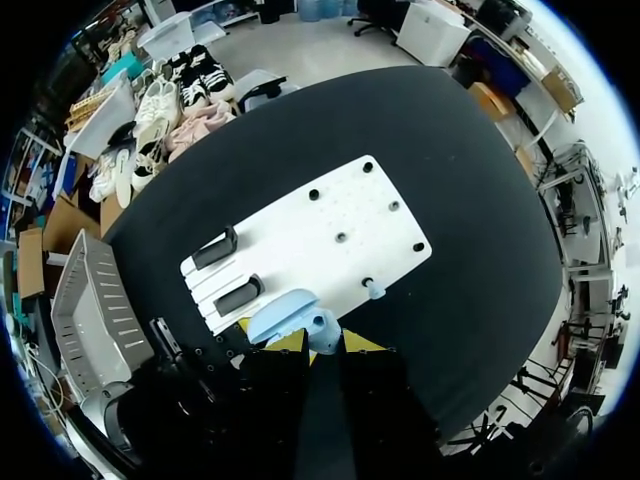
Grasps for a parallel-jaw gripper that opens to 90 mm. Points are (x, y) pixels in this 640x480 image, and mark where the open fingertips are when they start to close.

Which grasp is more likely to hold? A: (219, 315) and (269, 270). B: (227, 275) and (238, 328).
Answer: B

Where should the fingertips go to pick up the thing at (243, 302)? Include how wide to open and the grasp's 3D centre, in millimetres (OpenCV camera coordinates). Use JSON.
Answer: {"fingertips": [[229, 273], [258, 318]], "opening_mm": 63, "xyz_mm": [-94, 52, 228]}

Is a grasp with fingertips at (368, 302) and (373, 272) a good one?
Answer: Yes

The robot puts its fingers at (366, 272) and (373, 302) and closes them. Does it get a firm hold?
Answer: Yes

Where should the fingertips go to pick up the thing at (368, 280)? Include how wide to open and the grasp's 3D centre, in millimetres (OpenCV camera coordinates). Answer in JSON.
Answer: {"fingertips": [[354, 289], [386, 282]], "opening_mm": 38, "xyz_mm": [53, 40, 235]}

